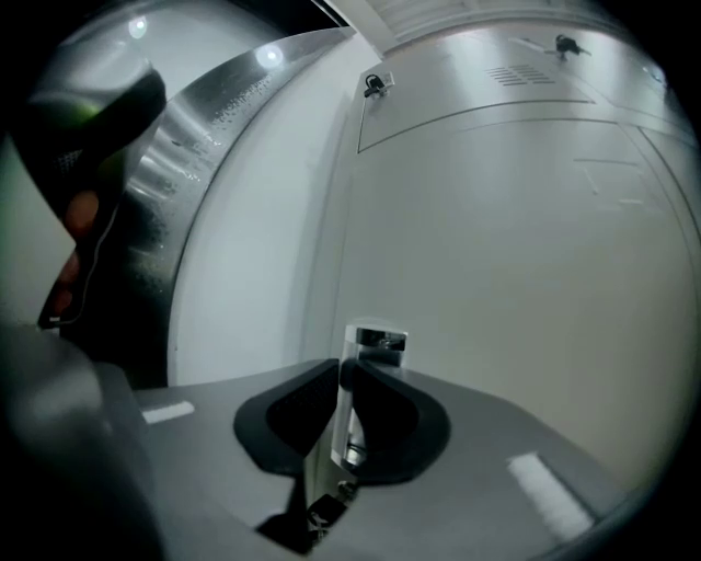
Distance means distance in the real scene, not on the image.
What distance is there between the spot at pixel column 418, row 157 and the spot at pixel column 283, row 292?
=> 16.3 cm or so.
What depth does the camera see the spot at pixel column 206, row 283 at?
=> About 9.3 cm.
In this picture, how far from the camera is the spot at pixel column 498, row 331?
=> 6.1 cm.
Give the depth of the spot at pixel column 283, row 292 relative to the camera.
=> Somewhere near 14.4 cm.
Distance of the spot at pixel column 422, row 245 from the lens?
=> It's 9.5 cm away.
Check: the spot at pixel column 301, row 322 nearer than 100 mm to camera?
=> no
